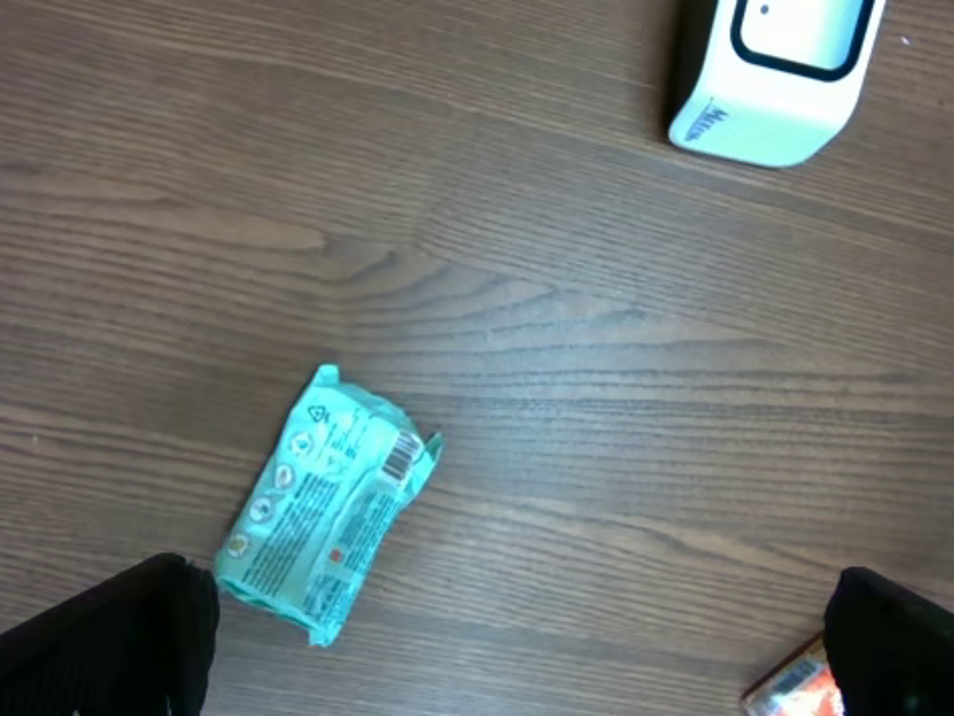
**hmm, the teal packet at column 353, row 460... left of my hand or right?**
left

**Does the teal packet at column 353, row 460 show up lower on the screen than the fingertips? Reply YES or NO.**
NO

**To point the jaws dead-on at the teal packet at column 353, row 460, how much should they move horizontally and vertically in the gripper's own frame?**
left 8.1 cm / down 11.8 cm

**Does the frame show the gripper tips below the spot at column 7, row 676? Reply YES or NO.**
NO

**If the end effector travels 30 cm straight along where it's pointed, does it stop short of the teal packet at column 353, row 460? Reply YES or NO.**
NO

